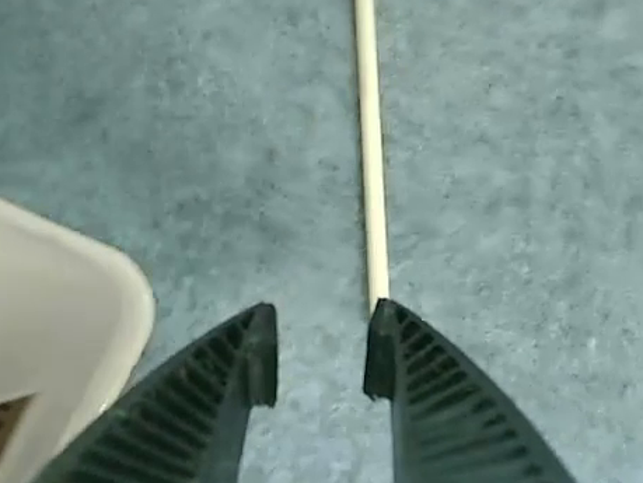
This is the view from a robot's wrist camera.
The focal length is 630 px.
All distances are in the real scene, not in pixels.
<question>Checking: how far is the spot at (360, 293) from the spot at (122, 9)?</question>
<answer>11.9 centimetres</answer>
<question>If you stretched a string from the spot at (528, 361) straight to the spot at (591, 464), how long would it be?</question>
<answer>3.0 centimetres</answer>
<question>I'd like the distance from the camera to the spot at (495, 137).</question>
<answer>19.3 centimetres</answer>
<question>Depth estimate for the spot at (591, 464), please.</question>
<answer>17.2 centimetres</answer>
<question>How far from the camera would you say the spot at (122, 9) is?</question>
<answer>20.1 centimetres</answer>
